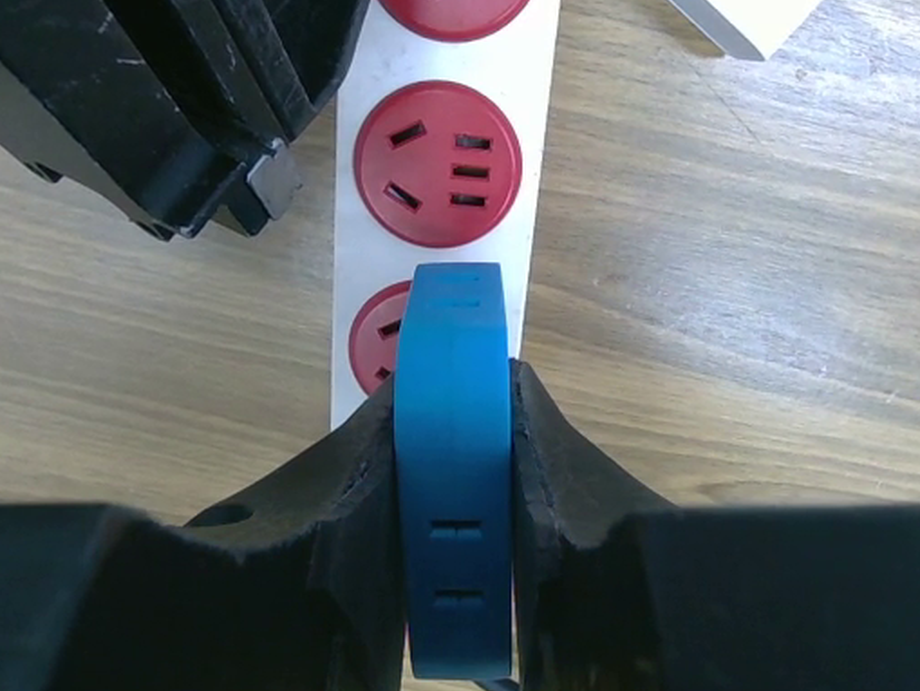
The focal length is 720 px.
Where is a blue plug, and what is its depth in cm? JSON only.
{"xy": [454, 476], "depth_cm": 10.3}
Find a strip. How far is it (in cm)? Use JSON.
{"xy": [532, 104], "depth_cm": 15.1}
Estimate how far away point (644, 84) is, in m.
0.18
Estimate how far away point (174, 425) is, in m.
0.21
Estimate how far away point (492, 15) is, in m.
0.14
